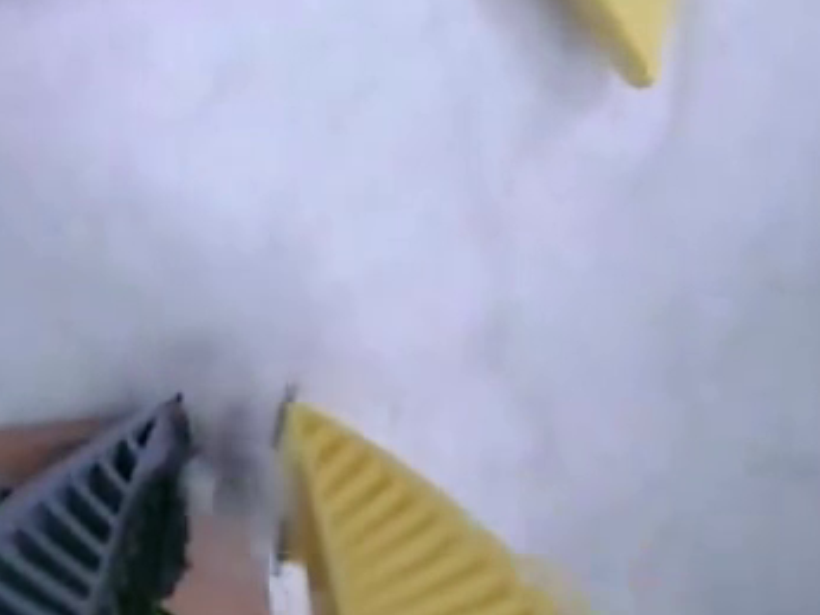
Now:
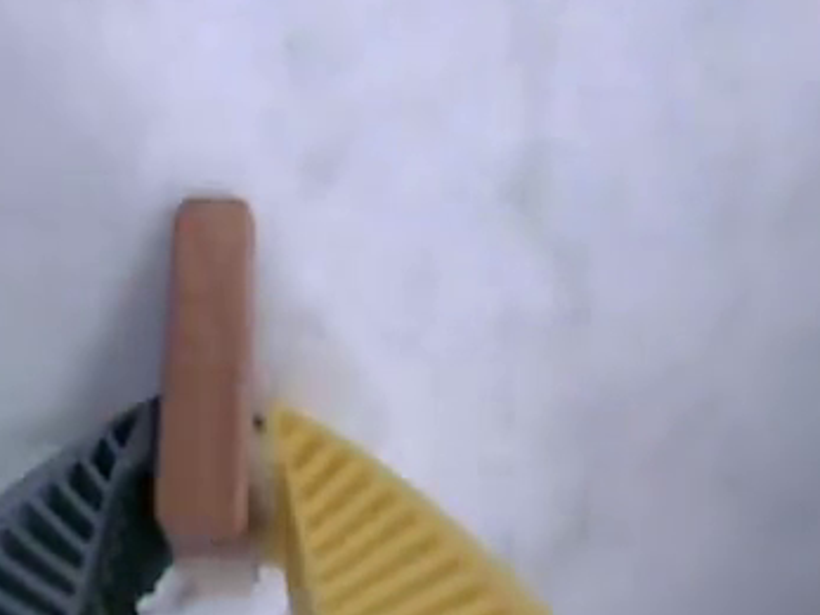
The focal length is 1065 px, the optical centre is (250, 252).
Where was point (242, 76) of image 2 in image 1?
[233, 268]
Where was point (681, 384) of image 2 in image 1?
[650, 511]
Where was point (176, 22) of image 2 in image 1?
[173, 227]
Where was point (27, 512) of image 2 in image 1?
on the gripper
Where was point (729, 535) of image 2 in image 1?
out of view
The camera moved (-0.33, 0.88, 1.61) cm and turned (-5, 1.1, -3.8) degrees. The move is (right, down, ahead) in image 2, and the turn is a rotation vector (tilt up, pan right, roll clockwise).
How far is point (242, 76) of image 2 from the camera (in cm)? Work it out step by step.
Same point in image 1: (233, 268)
Lens distortion: small
With the camera's turn undone = (233, 268) rotated by (5, -1.1, 3.8) degrees = (215, 173)
Parallax in y = 173 - 76 = 97 px
Pixels from centre = 173 - 252 = -79 px
Depth = (focal length * move down - pixels from centre * move ahead) / parallax = (1065 * 0.88 - (-79) * 1.61) / 97 = (937.2 - (-127.19)) / 97 = 1064.39 / 97 = 11.0 cm
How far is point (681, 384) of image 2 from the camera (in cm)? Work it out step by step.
Same point in image 1: (650, 511)
Lens distortion: small
With the camera's turn undone = (650, 511) rotated by (5, -1.1, 3.8) degrees = (605, 437)
Parallax in x = 605 - 681 = -76 px
Pixels from centre = 605 - 250 = 355 px
Depth = (focal length * move right - pixels from centre * move ahead) / parallax = (1065 * (-0.33) - 355 * 1.61) / (-76) = (-351.45 - 571.55) / (-76) = -923 / (-76) = 12.1 cm
